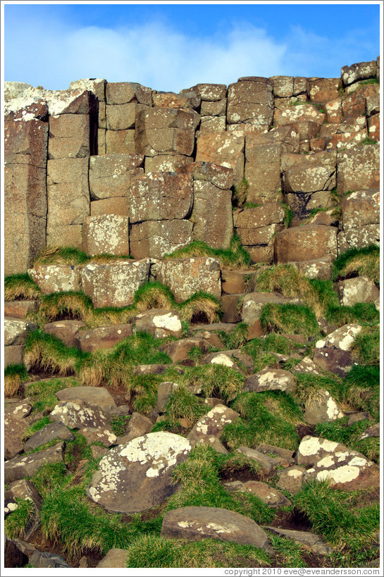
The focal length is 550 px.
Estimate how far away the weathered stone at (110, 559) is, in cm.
435.5
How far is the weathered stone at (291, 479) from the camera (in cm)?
532.4
